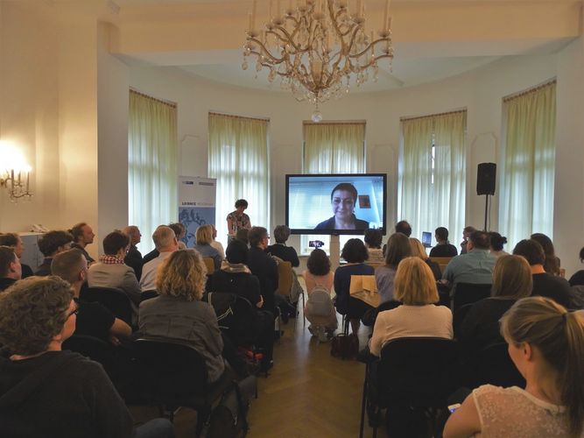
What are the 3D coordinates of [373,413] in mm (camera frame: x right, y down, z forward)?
(508, 1214, 2447)

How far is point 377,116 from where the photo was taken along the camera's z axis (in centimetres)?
841

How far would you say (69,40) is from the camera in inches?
202

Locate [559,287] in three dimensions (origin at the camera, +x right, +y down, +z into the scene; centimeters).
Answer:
(172, 44, 253)

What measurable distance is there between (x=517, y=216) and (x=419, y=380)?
5.27 meters

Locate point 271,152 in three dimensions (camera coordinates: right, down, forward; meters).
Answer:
(-0.44, -1.44, 8.53)

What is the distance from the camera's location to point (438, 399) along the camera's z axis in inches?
81.8

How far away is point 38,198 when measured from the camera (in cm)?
509

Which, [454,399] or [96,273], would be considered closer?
[454,399]

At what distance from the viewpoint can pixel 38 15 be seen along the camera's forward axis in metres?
4.95

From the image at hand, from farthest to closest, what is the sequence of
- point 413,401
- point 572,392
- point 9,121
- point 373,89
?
point 373,89 → point 9,121 → point 413,401 → point 572,392

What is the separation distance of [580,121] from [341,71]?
3.13 m

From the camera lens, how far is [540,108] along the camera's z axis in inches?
233

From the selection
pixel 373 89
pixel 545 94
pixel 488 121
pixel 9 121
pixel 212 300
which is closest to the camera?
pixel 212 300

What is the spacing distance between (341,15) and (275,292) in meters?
2.68

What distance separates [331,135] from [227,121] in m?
2.25

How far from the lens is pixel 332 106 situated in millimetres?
8508

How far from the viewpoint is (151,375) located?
203 cm

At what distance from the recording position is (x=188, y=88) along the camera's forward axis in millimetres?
7594

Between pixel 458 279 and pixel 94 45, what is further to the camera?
pixel 94 45

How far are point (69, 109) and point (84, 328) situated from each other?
417 centimetres

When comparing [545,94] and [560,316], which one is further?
[545,94]

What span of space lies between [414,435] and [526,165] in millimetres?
5305
